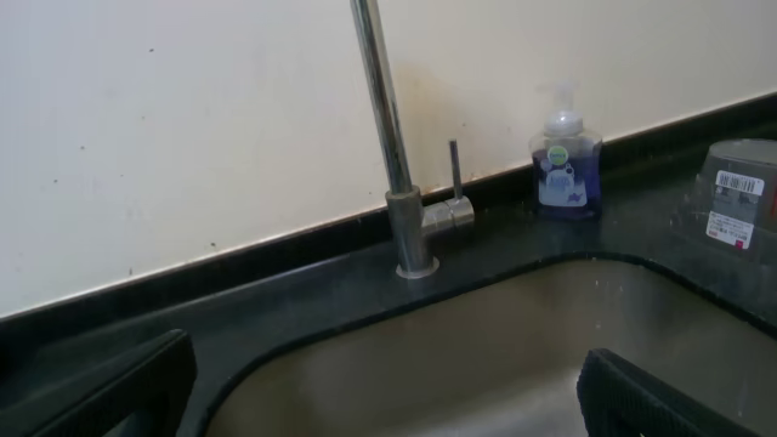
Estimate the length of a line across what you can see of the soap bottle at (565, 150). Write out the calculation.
Real span: about 19.2 cm
Endpoints: (565, 81), (565, 219)
Span in pixels = 219 - 81 = 138 px
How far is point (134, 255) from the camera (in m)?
0.47
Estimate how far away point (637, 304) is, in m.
0.42
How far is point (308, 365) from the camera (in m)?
0.39
